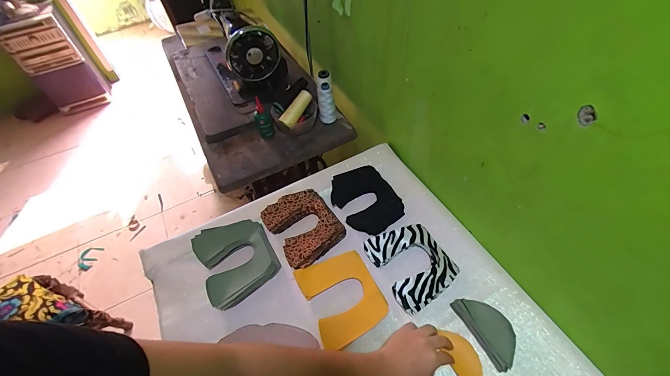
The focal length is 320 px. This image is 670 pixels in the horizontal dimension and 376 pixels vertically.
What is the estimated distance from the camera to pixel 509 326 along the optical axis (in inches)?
20.24

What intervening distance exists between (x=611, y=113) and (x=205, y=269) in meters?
0.678

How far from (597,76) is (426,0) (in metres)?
0.300

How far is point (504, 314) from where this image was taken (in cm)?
54.9

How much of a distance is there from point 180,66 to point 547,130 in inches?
42.63

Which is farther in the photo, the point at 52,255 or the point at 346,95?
the point at 52,255

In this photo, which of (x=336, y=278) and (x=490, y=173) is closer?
(x=490, y=173)

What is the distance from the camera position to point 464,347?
0.509 m

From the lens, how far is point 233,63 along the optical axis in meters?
0.829

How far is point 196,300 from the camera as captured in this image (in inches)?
23.79

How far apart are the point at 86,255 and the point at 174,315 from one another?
52.89 inches

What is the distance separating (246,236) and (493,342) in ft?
1.573

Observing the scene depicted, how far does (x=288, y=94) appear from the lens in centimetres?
89.1

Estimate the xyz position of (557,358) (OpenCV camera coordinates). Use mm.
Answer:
(354, 271, 504)

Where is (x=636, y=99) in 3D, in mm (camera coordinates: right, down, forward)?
(303, -89, 319)

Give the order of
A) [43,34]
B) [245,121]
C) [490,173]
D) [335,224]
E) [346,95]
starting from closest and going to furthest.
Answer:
1. [490,173]
2. [335,224]
3. [245,121]
4. [346,95]
5. [43,34]

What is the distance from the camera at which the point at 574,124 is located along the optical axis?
0.373 m

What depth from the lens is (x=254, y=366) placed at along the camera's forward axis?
1.188ft

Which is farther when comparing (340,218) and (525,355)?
(340,218)

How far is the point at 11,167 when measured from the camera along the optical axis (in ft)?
6.798

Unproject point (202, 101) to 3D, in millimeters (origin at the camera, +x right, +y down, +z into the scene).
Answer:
(-408, -268, 975)

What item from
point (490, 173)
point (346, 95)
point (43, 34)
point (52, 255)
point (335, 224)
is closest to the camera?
point (490, 173)

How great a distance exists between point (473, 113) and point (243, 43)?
58.1 cm
